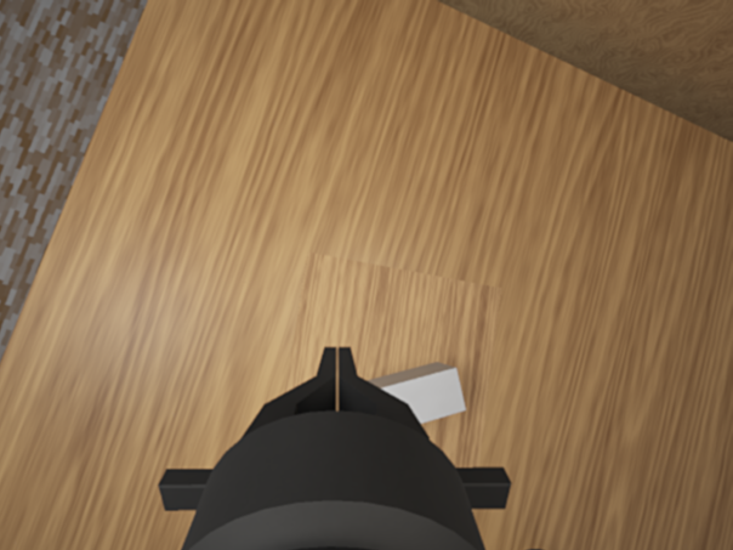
How far does the arm still need to advance before the fingertips are even with the block? In centimetres, please. Return JSON.
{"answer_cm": 19.4}
How much do the fingers need to go left or right to get in line with the block? In centimetres, please. Return JSON. Count right as positive.
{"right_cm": 8.8}
Lining up with the point at (256, 373) — what's the left/right and up/down move for the gripper? In centimetres, please. Return JSON. Count right and down as positive.
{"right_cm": -9.1, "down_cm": 15.2}
In the end effector's frame, what displacement reaches the point at (376, 64)? In centimetres, please. Return JSON. Use signs: + is right and down and forward.
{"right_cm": 4.4, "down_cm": -16.1, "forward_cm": 39.7}
